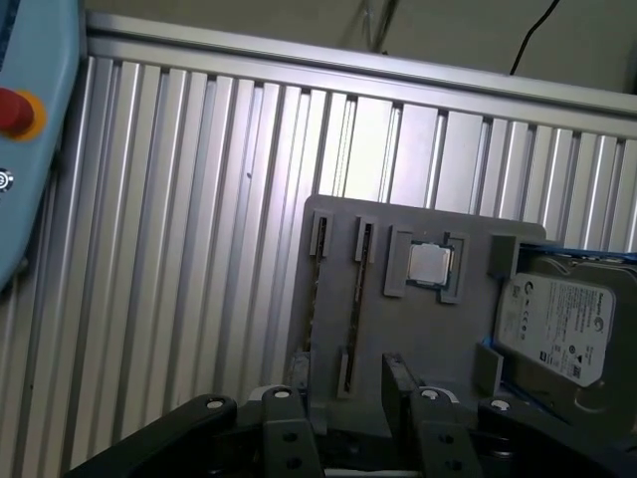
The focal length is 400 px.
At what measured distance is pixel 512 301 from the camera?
1.001 ft

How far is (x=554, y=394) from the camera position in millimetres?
246

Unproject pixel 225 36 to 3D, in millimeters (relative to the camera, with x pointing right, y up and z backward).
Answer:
(-78, 172, -324)

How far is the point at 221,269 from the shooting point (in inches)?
13.03

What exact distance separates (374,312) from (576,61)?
279 mm

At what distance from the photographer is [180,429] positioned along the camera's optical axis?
0.292 ft

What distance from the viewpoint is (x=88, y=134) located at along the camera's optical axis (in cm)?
32.6

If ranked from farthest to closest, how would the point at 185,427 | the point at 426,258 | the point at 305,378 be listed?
the point at 426,258
the point at 305,378
the point at 185,427

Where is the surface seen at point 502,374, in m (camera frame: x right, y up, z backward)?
(0.143, -0.103, -0.306)

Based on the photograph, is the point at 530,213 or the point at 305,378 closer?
the point at 305,378

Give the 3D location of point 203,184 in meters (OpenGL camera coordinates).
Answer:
(-0.097, 0.049, -0.329)

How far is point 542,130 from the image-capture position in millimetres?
334

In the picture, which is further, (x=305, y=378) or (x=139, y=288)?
(x=139, y=288)

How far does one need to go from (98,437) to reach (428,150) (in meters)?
0.37

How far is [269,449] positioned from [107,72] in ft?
1.15

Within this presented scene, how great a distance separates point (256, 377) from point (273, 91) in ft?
0.79

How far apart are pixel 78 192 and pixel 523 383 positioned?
380 mm

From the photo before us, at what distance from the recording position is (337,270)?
32.7cm

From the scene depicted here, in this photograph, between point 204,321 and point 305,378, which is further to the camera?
point 204,321

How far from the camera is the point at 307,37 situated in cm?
33.7

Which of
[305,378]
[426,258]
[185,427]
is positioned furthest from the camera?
[426,258]

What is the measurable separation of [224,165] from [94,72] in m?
0.14

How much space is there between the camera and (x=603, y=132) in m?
0.34
